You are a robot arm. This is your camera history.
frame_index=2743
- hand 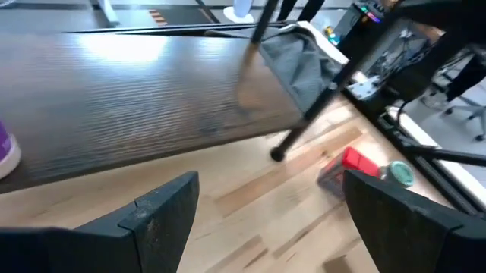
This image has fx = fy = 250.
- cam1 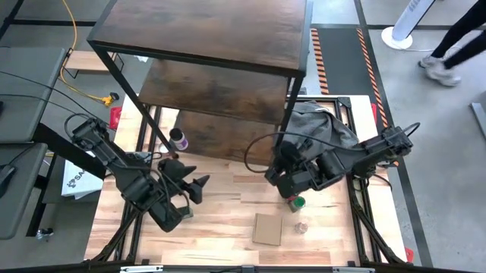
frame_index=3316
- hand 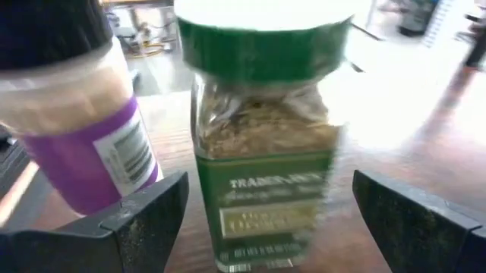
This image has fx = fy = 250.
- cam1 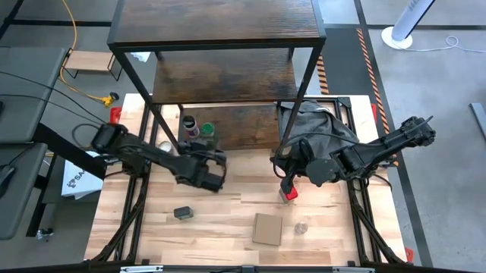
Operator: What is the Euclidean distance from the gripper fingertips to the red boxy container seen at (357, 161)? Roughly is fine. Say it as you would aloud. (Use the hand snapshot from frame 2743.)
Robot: Thirty-five centimetres
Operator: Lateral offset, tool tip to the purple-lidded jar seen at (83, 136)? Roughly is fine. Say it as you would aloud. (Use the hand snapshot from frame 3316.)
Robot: Left by seven centimetres
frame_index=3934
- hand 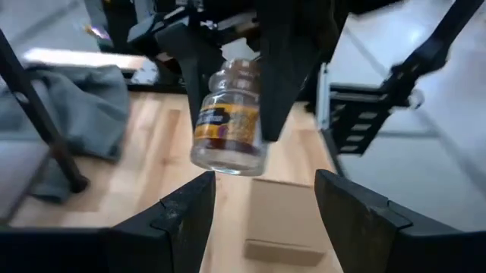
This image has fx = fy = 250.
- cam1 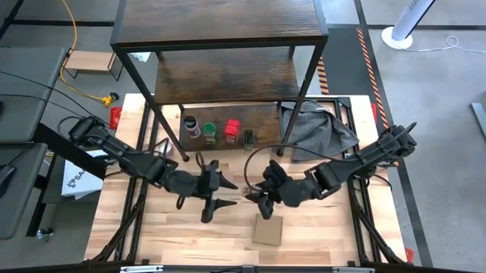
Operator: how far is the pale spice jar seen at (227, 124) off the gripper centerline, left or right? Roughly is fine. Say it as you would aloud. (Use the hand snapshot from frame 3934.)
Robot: Left by two centimetres
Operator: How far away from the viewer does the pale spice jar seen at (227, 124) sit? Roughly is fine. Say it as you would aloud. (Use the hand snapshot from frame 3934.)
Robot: Twelve centimetres
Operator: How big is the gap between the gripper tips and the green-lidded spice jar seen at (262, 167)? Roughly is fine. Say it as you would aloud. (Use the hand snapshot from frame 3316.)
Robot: Four centimetres
